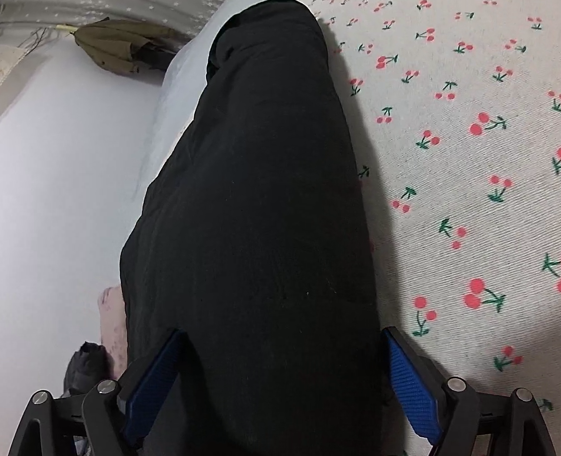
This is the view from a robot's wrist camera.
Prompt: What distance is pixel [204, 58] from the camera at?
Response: The depth is 68.5 cm.

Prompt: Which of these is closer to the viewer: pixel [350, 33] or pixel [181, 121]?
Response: Closer: pixel [350, 33]

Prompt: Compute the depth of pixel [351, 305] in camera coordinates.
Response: Somewhere near 10.2 cm.

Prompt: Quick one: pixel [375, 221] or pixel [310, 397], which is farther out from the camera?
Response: Pixel [375, 221] lies farther out.

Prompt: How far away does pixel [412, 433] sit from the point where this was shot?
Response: It's 8.6 cm away.

